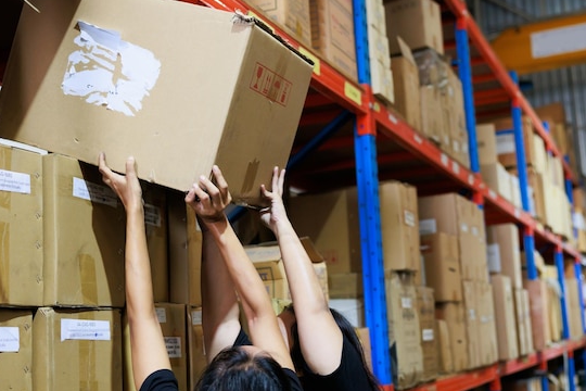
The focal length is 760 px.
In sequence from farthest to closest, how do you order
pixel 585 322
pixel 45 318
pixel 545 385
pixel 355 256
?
pixel 585 322, pixel 545 385, pixel 355 256, pixel 45 318

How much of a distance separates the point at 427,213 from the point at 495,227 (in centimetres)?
153

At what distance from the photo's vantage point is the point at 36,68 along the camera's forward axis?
2104mm

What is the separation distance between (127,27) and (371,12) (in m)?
1.91

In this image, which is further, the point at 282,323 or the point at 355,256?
the point at 355,256

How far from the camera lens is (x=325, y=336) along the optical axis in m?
2.09

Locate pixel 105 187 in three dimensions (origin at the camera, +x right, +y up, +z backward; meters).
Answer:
(-0.52, 0.02, -2.09)

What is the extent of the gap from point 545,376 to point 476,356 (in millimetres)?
2494

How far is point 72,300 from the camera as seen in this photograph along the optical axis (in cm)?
188

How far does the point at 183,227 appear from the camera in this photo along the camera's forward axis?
232 centimetres

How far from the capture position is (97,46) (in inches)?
81.6

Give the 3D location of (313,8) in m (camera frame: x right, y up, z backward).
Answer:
(0.09, 0.81, -3.29)

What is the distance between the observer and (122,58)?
2.06 m

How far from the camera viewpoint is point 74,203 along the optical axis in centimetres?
195

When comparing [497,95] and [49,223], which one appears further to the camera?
[497,95]

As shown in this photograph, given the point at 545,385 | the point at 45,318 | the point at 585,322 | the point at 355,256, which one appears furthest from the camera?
the point at 585,322

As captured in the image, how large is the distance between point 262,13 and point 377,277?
138cm

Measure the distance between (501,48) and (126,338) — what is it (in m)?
8.68

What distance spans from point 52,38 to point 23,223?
1.89 ft

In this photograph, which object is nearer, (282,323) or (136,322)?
(136,322)

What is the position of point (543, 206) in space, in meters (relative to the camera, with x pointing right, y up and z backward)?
(2.52, -0.11, -7.62)

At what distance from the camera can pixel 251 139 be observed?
84.8 inches

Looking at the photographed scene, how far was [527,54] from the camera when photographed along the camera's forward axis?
965cm
